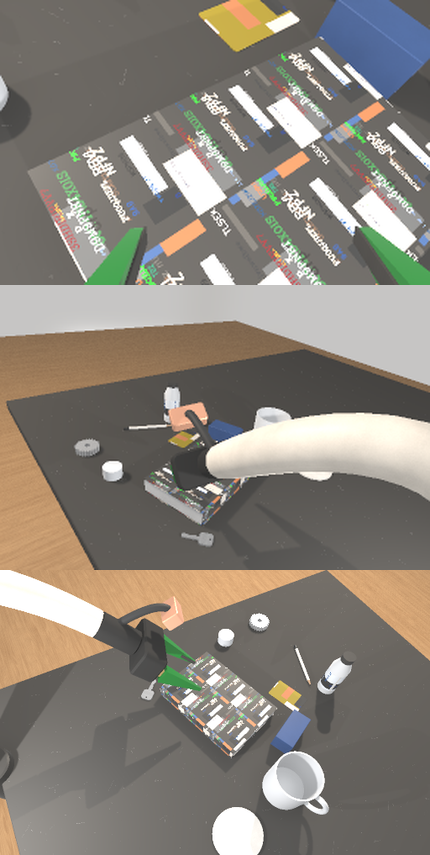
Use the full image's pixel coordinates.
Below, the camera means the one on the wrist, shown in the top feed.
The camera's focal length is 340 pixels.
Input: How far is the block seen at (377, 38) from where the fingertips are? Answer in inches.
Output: 8.7
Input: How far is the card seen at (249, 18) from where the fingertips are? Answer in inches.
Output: 9.5
